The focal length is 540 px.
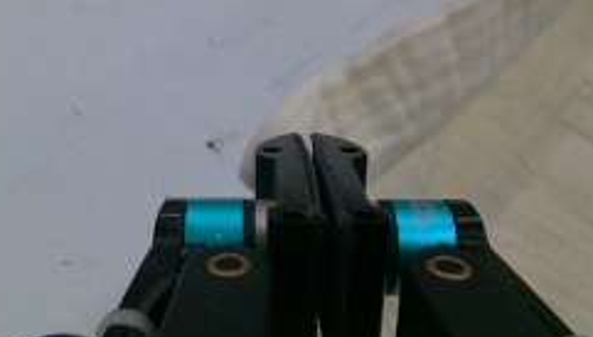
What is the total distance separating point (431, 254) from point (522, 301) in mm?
13

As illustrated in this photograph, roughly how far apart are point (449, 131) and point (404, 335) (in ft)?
0.462

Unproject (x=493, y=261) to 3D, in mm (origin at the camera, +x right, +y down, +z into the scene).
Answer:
(29, 14, 82)

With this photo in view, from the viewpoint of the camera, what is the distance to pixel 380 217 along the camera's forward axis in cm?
8.2

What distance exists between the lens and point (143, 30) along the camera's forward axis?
0.781 ft

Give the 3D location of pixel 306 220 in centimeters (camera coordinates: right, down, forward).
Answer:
(0.1, 0.8, 8.2)

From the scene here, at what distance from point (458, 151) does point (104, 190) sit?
12.9 cm

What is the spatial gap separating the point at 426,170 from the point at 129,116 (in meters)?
0.115

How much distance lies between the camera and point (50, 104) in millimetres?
209

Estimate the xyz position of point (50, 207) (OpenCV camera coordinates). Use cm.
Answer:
(-8.5, 1.4, 17.9)

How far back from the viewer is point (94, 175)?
0.616 ft

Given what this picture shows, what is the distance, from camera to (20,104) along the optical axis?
0.682 feet

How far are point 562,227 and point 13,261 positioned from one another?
17.9cm

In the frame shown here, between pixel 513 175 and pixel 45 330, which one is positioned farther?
pixel 513 175

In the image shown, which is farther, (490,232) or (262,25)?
(262,25)

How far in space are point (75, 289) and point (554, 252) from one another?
0.152 meters

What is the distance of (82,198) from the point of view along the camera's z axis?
0.596 ft

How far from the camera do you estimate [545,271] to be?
0.173 m

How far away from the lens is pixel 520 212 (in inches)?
7.31

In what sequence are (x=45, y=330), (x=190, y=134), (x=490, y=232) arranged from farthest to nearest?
(x=190, y=134) → (x=490, y=232) → (x=45, y=330)

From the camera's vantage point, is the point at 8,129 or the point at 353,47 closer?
the point at 8,129

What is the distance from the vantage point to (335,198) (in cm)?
8.8

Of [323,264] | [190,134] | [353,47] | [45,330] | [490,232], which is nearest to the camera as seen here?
[323,264]
